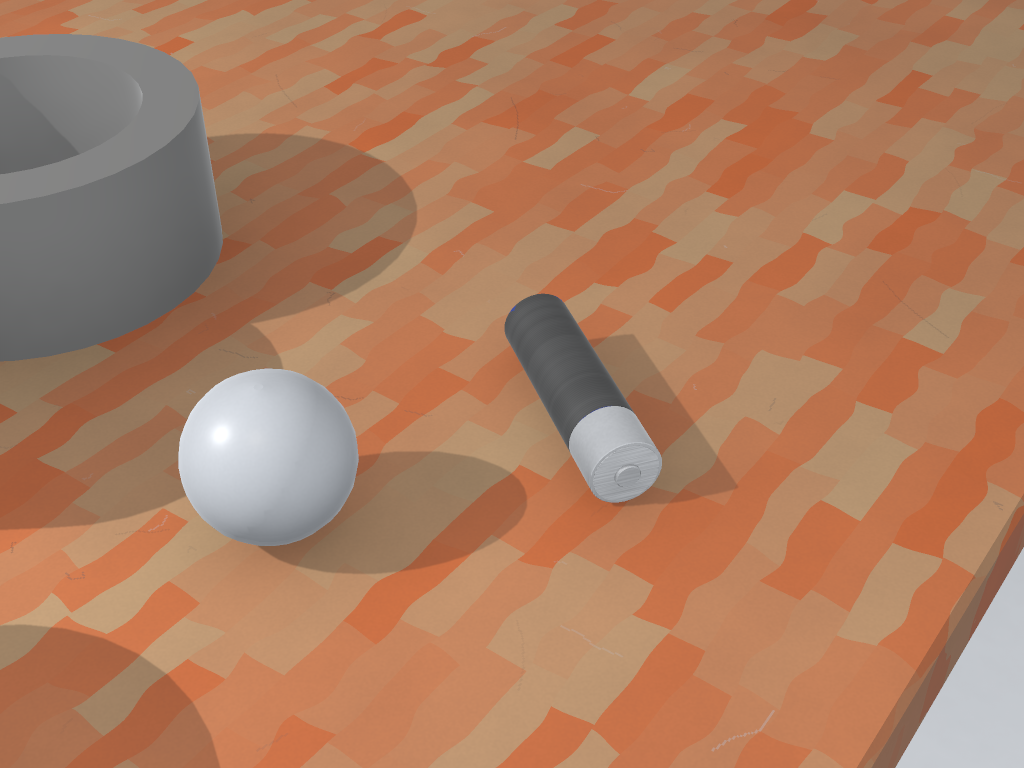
Range to the spot at [610, 353], in centimeters? Format: JSON
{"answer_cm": 35.8}
For this image, determine the depth of the ball seen at [268, 457]. Report lengths in centimeters. Format: JSON
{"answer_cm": 27.5}
I want to know how far the battery seen at [582, 400] is from the camera. Report lengths in centimeters. Format: JSON
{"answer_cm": 31.4}
The spot at [273, 451] and the spot at [138, 106]: how much farther off is the second one, in centimeters? Format: JSON
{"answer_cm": 11.7}
The spot at [382, 397] — depth, in centimeters? Format: JSON
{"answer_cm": 34.3}
